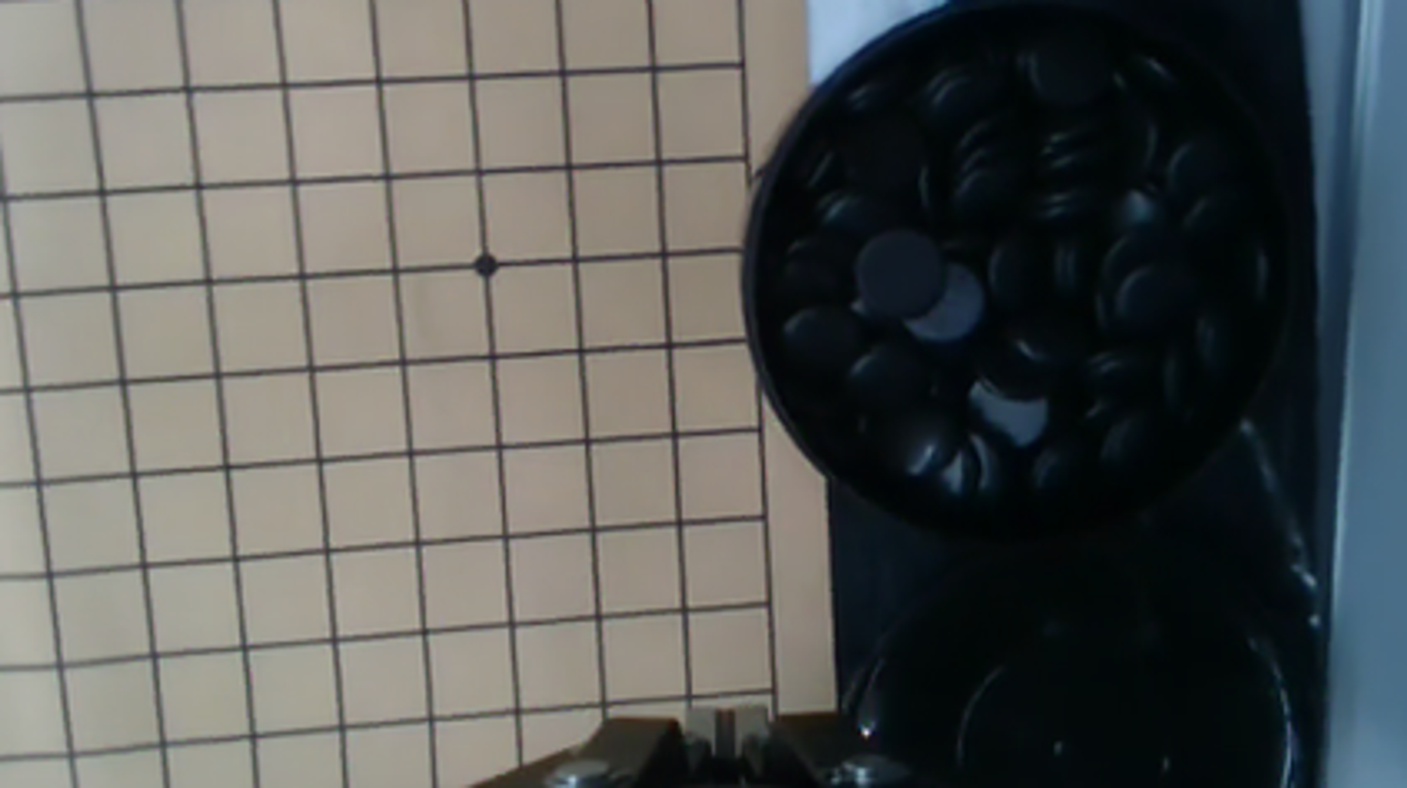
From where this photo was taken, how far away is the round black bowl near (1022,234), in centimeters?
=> 35 centimeters
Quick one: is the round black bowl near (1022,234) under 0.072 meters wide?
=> No
